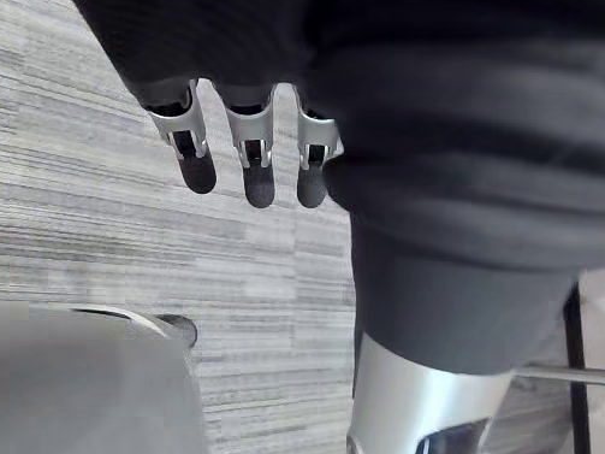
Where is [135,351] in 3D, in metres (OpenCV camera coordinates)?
(-0.090, 0.068, 0.199)

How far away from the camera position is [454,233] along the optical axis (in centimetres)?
5.0

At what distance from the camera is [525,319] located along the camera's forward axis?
5.4cm

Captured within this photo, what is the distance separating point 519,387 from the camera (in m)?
0.972

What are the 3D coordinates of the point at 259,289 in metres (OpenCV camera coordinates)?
(-0.076, 0.111, 0.637)

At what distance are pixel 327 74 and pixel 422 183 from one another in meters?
0.020

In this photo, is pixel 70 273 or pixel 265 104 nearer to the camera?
pixel 265 104

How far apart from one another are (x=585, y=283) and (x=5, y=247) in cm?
156.5

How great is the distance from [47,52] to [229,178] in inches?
11.31

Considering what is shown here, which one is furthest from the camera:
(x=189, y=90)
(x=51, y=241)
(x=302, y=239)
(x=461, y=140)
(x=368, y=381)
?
(x=302, y=239)

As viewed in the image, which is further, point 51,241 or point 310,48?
point 51,241

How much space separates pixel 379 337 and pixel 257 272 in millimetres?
585

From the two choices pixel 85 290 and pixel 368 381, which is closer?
pixel 368 381

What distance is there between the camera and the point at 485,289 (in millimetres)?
53

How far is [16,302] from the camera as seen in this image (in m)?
0.477

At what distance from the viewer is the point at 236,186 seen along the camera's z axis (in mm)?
642

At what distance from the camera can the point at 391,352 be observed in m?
0.066

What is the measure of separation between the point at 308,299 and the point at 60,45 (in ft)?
1.759

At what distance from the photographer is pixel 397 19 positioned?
0.138 feet

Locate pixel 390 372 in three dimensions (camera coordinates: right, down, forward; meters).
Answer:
(0.017, 0.029, 0.068)

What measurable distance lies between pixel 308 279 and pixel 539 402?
883 millimetres

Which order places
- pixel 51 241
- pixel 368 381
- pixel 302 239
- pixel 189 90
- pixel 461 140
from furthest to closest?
1. pixel 302 239
2. pixel 51 241
3. pixel 189 90
4. pixel 368 381
5. pixel 461 140

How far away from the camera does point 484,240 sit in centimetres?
4.8
